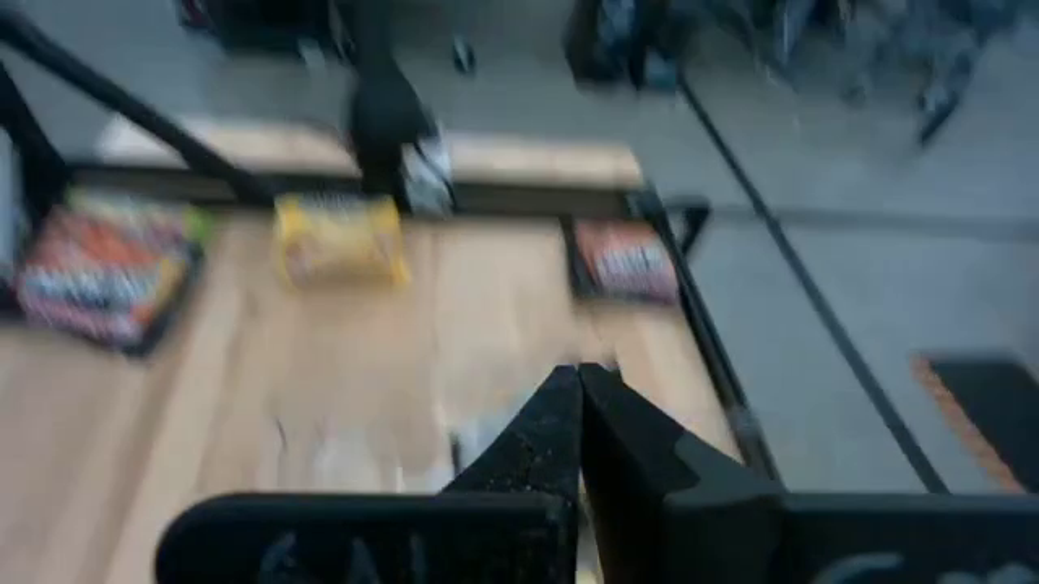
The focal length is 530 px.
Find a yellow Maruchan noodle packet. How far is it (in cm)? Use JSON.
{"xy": [336, 232], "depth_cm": 58.8}
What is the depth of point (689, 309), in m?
0.627
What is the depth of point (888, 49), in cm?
297.9
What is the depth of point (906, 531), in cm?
3.5
